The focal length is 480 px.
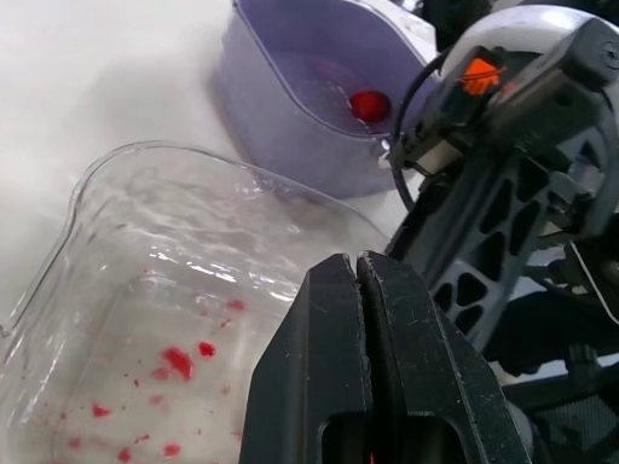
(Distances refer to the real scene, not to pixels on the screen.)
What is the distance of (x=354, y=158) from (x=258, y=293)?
0.343 feet

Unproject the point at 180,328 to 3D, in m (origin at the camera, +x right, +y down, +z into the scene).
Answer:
(-0.065, 0.049, 0.243)

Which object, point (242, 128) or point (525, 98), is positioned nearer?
point (525, 98)

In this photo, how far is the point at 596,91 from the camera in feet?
0.356

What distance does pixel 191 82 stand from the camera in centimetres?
35.1

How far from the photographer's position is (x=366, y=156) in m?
0.304

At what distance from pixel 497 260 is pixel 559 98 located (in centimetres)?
4.1

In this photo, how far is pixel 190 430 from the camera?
0.710 ft

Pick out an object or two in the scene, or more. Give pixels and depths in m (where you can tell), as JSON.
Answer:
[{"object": "lone cherry", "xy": [369, 104], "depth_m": 0.384}, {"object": "lilac colander", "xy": [285, 63]}]

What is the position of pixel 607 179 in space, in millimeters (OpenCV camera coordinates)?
(79, -14, 124)

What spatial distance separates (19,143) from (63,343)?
0.122 meters

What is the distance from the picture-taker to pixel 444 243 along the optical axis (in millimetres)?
121

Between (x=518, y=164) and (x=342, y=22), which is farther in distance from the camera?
(x=342, y=22)

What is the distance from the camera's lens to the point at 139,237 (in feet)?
0.844

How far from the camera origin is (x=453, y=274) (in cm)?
11.8

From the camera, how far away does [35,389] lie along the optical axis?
0.647ft

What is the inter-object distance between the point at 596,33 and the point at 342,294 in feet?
0.297

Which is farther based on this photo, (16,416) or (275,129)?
(275,129)
